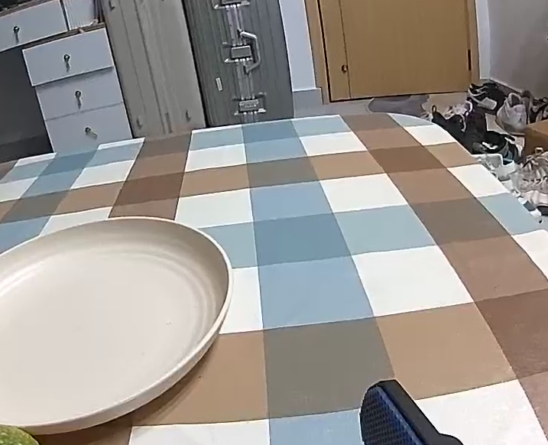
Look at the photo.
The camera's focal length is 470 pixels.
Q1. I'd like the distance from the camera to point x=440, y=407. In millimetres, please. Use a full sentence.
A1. Looking through the camera, point x=440, y=407 is about 229 mm away.

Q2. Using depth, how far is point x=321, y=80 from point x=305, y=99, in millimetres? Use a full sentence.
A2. The estimated distance from point x=305, y=99 to point x=321, y=80 is 150 mm.

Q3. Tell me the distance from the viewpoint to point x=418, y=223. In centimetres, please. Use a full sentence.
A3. Looking through the camera, point x=418, y=223 is about 39.8 cm away.

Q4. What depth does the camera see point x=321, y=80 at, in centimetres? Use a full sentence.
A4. The camera is separated from point x=321, y=80 by 267.7 cm.

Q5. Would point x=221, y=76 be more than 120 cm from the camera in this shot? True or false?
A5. true

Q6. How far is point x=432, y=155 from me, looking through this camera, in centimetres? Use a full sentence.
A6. Point x=432, y=155 has a depth from the camera of 53.2 cm.

